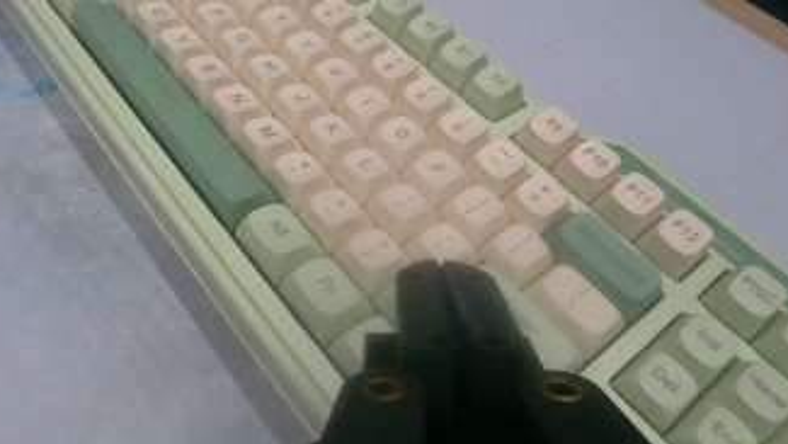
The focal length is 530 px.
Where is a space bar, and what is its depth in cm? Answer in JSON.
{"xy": [229, 183], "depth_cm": 15.8}
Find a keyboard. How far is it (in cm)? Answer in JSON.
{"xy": [335, 146], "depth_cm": 17.2}
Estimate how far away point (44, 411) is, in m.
0.140
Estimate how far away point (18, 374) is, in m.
0.144
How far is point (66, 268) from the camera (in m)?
0.164
